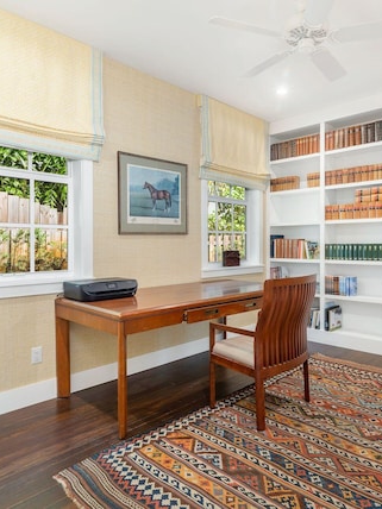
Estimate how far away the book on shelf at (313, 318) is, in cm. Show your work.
Edges: (315, 306), (313, 329)
Actual span ≈ 25.8 cm
Span in pixels = √((315 - 313)² + (329 - 306)²) = 23 px
Focal length ≈ 380 px
Distance from the camera = focal length · actual span / span in pixels = 380 · 25.8 / 23 = 426.3 cm
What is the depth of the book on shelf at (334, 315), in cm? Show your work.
Edges: (333, 303), (333, 330)
Actual span ≈ 30.7 cm
Span in pixels = 330 - 303 = 27 px
Distance from the camera = focal length · actual span / span in pixels = 380 · 30.7 / 27 = 432.1 cm
